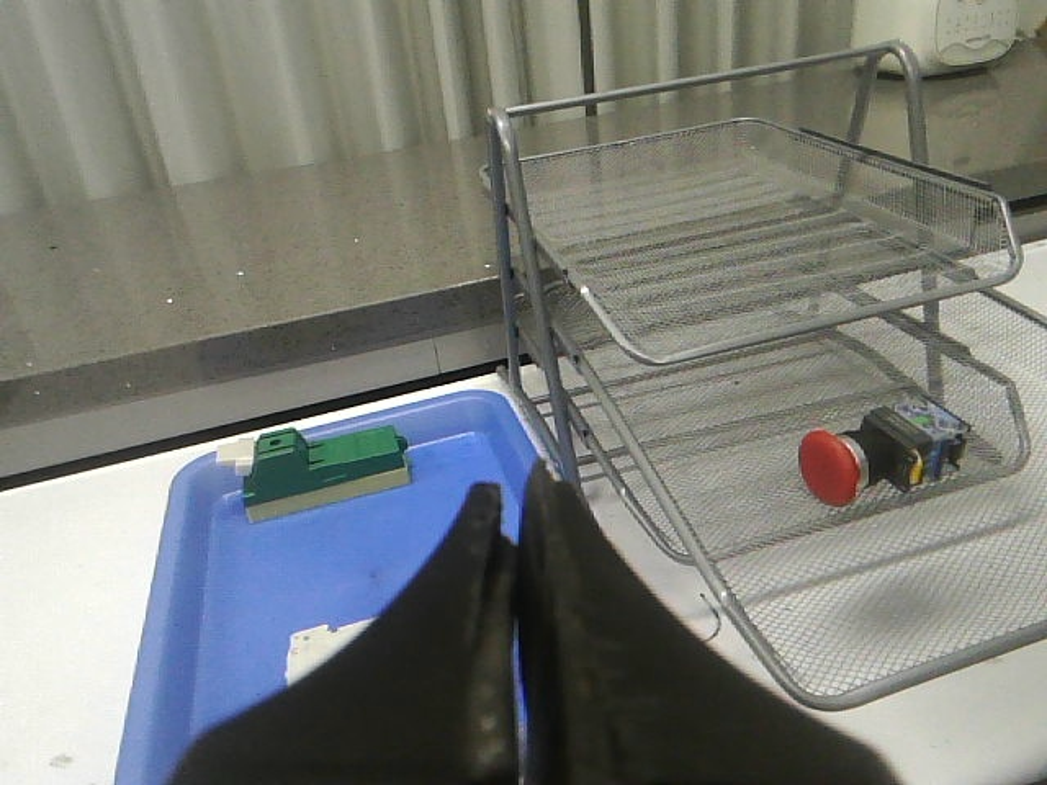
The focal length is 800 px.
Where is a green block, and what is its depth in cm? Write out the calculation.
Position in the image: (329, 466)
Edge pixels: (244, 482), (406, 441)
Apparent size = sqrt((406 - 244)^2 + (482 - 441)^2) = 167 px
Physical size: about 11.9 cm
Depth = focal length * physical size / apparent size = 800 * 11.9 / 167 = 57.0 cm
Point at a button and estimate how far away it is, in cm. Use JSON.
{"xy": [882, 453], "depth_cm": 39.1}
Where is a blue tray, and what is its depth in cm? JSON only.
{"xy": [215, 622], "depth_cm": 50.4}
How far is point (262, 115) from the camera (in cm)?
123.0
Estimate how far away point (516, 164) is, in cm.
50.7
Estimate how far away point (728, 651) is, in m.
0.439
